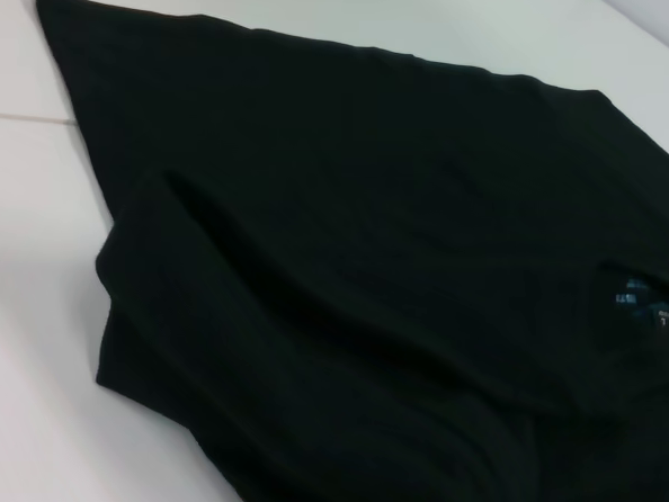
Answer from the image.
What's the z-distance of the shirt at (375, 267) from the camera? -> 12.8 inches
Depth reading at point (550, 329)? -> 13.5 inches
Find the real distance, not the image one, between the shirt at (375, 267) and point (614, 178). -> 11.2 inches
